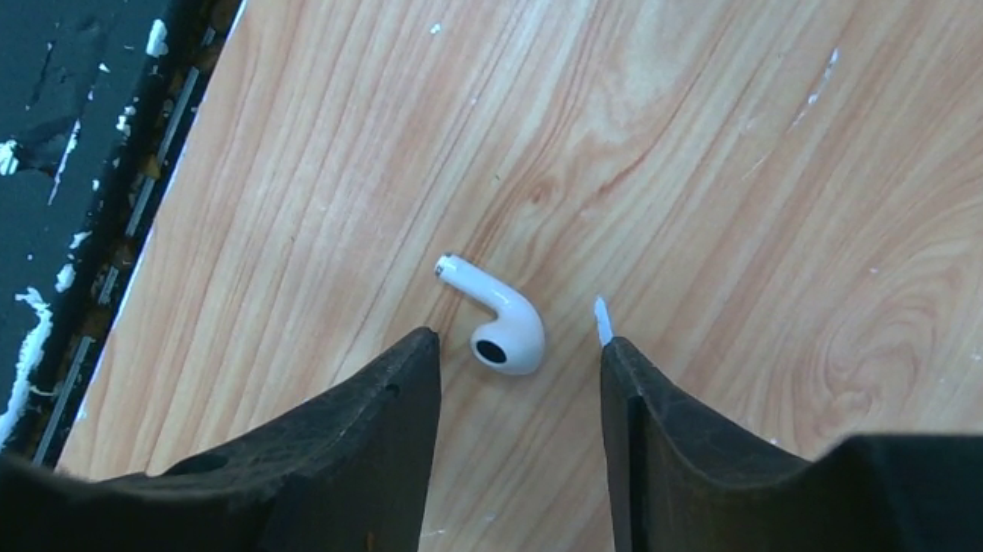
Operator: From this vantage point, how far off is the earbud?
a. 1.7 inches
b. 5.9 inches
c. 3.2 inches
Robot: b
